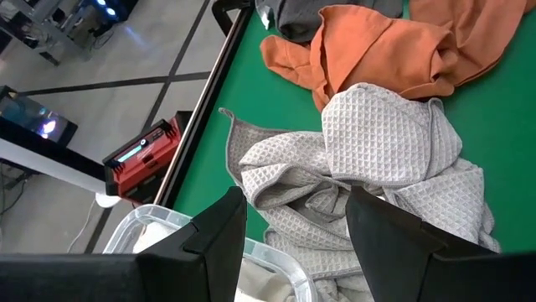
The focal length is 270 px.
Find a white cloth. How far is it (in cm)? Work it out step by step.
Position in the image: (386, 146)
Endpoints: (259, 212), (477, 167)
Size in the image = sqrt((477 - 259)**2 + (212 - 167)**2) = 223 px
True size ~ 23.7 cm
Depth = focal length * true size / size in the image = 270 * 23.7 / 223 = 28.7 cm
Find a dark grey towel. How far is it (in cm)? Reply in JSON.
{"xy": [296, 17], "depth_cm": 43.3}
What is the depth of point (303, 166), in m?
0.31
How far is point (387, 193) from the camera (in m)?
0.28
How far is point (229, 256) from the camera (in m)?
0.08
